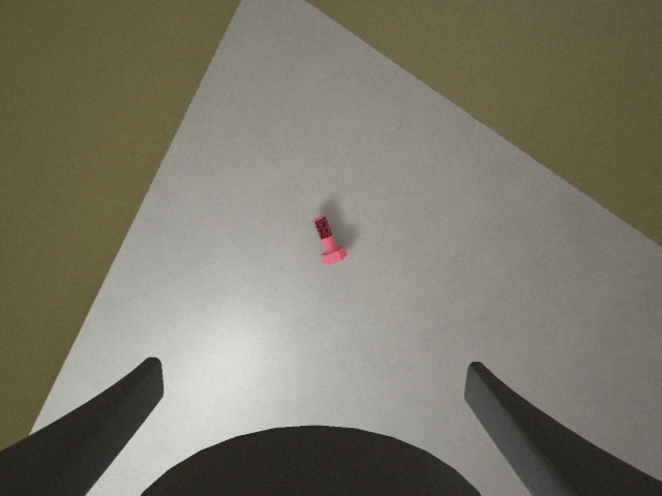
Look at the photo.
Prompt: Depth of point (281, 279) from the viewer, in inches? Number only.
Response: 14.5

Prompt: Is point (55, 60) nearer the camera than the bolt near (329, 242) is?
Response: Nope

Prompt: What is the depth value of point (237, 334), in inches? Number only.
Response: 15.1

